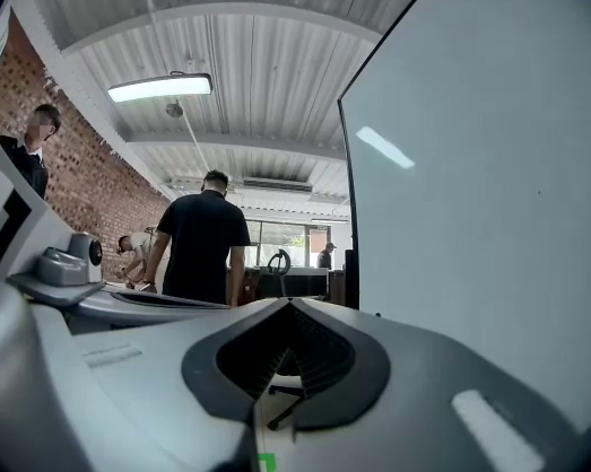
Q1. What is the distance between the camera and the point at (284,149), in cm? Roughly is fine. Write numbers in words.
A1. Two hundred twenty-seven centimetres.

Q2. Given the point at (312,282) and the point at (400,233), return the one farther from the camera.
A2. The point at (312,282).

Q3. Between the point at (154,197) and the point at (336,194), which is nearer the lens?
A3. The point at (154,197).

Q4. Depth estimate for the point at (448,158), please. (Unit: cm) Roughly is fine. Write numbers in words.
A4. Twenty centimetres.

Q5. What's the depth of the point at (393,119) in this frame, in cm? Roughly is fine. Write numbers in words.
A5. Thirty centimetres.

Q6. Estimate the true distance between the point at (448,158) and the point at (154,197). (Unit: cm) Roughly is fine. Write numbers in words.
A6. Four hundred twenty-two centimetres.

